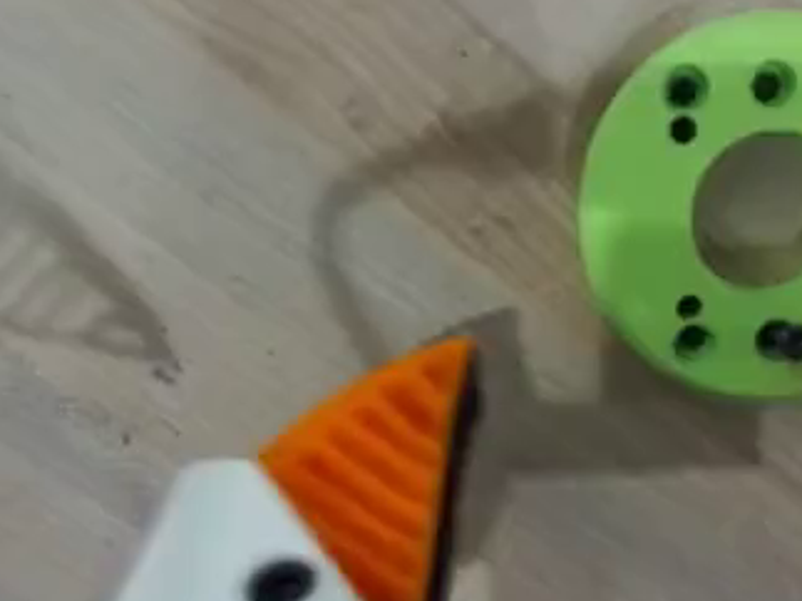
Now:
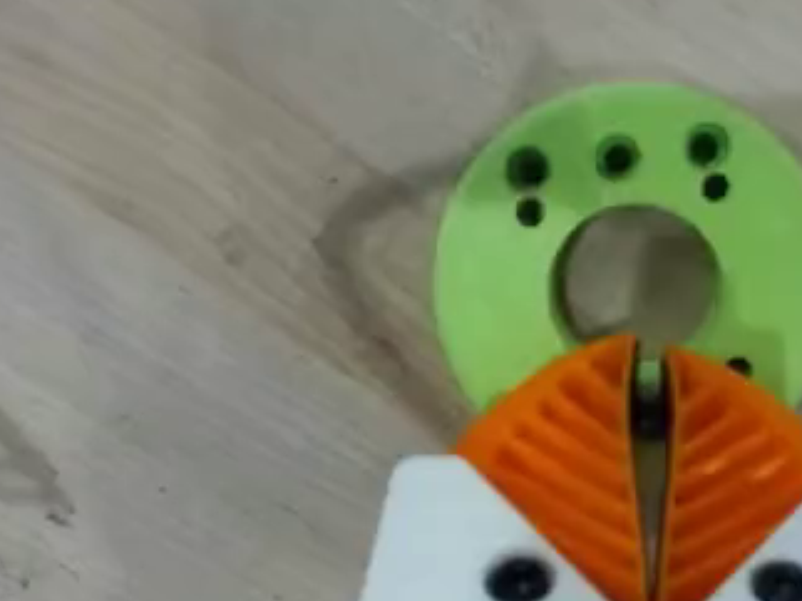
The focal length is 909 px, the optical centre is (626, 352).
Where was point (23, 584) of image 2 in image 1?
[124, 439]
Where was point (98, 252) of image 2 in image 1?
[221, 110]
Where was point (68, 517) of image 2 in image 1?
[174, 375]
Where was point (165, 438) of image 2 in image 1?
[276, 301]
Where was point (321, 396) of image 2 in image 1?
[435, 268]
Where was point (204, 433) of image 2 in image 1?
[316, 298]
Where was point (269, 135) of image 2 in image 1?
[402, 3]
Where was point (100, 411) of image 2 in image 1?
[213, 270]
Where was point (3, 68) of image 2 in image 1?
out of view
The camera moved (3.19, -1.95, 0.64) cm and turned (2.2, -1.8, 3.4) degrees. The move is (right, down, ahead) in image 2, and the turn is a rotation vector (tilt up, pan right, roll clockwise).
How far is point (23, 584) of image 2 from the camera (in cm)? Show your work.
In image 1: (124, 439)
Lens distortion: small
With the camera's turn undone = (124, 439) rotated by (-2.2, 1.8, -3.4) degrees = (165, 501)
Shift in x = 165 - 23 = 142 px
Pixels from centre = 165 - 626 = -461 px
Depth = (focal length * move right - pixels from centre * move ahead) / shift = (909 * 3.19 - (-461) * 0.64) / 142 = (2899.71 - (-295.04)) / 142 = 3194.75 / 142 = 22.5 cm
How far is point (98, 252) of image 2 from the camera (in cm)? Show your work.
In image 1: (221, 110)
Lens distortion: small
With the camera's turn undone = (221, 110) rotated by (-2.2, 1.8, -3.4) degrees = (246, 173)
Shift in x = 246 - 98 = 148 px
Pixels from centre = 246 - 626 = -380 px
Depth = (focal length * move right - pixels from centre * move ahead) / shift = (909 * 3.19 - (-380) * 0.64) / 148 = (2899.71 - (-243.2)) / 148 = 3142.91 / 148 = 21.2 cm
